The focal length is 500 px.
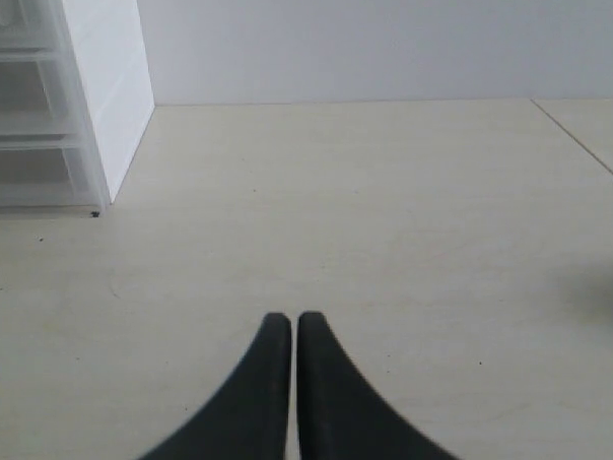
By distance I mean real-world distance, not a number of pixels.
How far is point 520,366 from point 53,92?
1.324ft

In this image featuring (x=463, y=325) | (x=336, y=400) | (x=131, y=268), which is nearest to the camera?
(x=336, y=400)

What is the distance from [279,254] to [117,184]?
0.190 meters

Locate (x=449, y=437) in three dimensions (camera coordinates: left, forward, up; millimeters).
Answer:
(-81, 292, -117)

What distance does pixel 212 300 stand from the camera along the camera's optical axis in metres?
0.375

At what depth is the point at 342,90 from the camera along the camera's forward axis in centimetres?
66.4

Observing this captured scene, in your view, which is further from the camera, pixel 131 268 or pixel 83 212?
pixel 83 212

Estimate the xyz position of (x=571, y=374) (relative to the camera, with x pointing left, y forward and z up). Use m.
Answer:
(-0.169, 0.327, -0.092)

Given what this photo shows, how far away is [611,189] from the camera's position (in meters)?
0.505

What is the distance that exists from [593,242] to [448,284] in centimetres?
14.7

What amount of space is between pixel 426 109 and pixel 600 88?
0.792 ft

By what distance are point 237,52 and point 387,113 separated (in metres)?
0.207

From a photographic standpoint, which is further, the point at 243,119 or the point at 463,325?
the point at 243,119

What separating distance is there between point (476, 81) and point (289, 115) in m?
0.254

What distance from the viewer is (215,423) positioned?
72 mm

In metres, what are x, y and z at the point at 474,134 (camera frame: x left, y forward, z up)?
(-0.202, 0.604, 0.115)

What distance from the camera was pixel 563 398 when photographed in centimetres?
31.3

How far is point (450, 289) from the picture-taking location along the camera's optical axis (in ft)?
1.269

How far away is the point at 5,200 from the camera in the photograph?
0.459 meters

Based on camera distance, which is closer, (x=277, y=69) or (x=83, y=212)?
(x=83, y=212)

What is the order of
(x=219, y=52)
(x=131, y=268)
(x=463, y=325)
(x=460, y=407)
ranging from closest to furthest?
(x=460, y=407)
(x=463, y=325)
(x=131, y=268)
(x=219, y=52)

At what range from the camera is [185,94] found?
0.654m

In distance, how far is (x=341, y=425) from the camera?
7.3 cm
